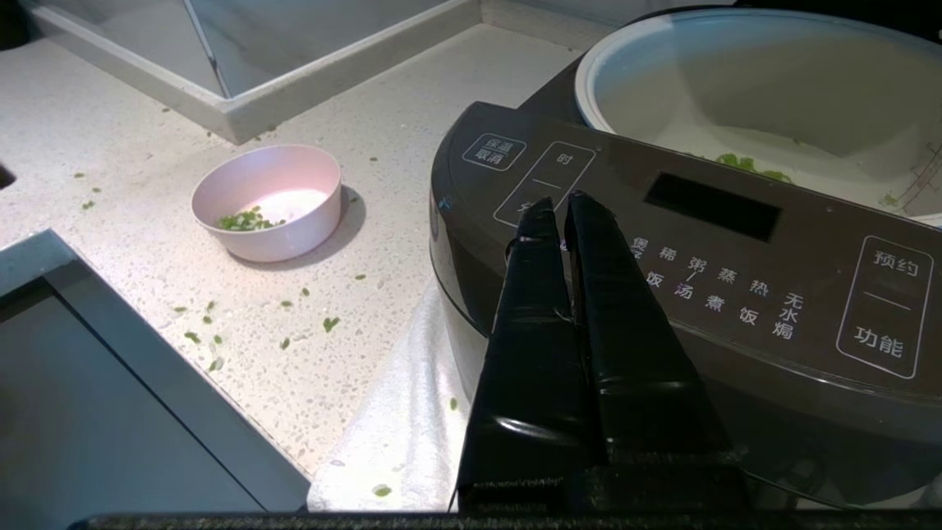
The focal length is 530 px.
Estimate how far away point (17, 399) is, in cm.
51.7
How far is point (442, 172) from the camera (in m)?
0.204
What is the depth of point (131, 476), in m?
0.656
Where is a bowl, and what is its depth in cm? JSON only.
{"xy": [270, 185], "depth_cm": 48.8}
